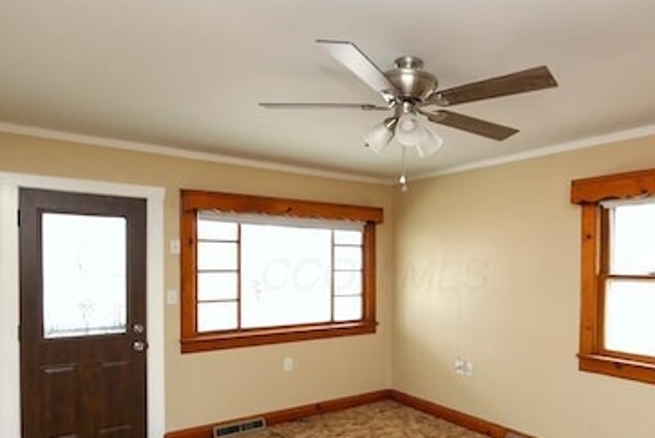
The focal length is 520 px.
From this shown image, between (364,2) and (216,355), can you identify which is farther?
(216,355)

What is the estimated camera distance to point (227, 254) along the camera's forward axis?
15.6 ft

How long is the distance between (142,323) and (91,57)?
228 centimetres

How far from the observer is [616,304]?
141 inches

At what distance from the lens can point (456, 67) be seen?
248 cm

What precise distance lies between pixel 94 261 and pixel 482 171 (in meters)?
3.26

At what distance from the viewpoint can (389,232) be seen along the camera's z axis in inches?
222

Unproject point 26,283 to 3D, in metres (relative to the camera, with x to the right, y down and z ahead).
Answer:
(-2.07, 0.47, 3.79)

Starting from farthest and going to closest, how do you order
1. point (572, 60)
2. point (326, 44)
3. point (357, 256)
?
point (357, 256) > point (572, 60) > point (326, 44)

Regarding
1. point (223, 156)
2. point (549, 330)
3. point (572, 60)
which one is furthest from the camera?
point (223, 156)

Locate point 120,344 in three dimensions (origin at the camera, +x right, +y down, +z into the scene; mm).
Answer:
(-1572, 982, 4081)

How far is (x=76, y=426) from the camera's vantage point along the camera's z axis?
3.87 metres

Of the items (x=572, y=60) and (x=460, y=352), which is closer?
(x=572, y=60)

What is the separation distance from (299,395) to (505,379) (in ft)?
6.34

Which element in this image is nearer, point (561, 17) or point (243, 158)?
point (561, 17)

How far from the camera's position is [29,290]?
3795 millimetres

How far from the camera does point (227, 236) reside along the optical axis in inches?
187

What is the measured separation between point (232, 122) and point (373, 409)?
318 cm

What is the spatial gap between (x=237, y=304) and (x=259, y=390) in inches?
31.4

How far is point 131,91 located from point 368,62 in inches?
65.4

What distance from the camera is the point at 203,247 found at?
182 inches

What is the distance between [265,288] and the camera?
4.93 meters

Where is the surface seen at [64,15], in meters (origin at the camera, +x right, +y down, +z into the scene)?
(-0.98, -0.75, 2.16)
